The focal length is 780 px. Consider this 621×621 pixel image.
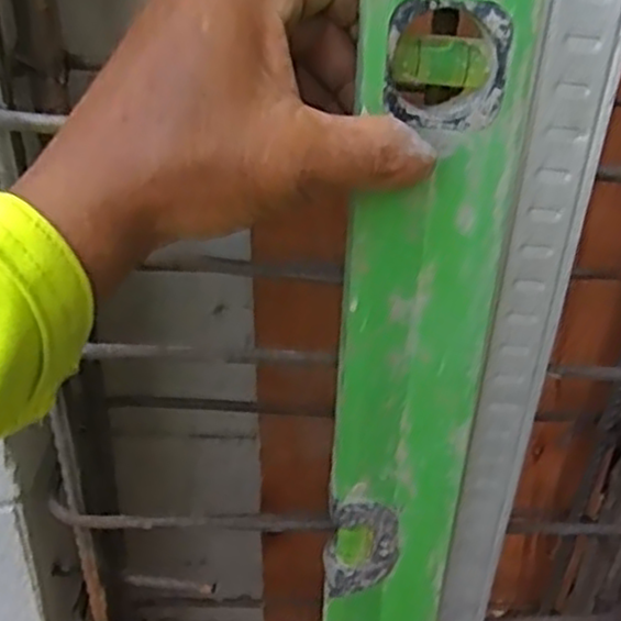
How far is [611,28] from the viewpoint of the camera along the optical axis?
0.264 metres

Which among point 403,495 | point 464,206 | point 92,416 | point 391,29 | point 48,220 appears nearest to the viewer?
point 48,220

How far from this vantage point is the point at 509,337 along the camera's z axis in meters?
0.327

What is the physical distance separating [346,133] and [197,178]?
0.049m

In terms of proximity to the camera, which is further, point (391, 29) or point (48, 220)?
point (391, 29)

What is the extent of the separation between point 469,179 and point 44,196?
14.1 cm

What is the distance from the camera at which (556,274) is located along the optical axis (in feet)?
1.020

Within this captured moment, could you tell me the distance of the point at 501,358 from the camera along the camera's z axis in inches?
13.08

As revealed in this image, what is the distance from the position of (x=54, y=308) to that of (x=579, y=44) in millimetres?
192

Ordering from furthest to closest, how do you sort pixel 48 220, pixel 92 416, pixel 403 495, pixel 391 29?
pixel 92 416 > pixel 403 495 > pixel 391 29 > pixel 48 220

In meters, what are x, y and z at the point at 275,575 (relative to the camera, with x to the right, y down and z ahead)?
(-0.028, 0.211, 0.610)

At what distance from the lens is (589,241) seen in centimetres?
47.5

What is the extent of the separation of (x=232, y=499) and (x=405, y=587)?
0.248 metres

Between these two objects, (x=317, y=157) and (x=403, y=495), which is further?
(x=403, y=495)

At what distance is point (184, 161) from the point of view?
237 mm

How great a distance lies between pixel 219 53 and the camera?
0.243 meters

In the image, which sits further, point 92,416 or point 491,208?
point 92,416

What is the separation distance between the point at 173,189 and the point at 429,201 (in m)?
0.096

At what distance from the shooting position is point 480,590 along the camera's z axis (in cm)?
41.1

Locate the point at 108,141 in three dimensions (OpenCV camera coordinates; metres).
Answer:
(-0.058, -0.048, 0.240)

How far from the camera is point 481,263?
297 millimetres

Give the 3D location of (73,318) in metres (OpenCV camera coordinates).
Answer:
(-0.070, 0.003, 0.244)

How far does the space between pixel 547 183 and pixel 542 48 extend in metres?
0.049
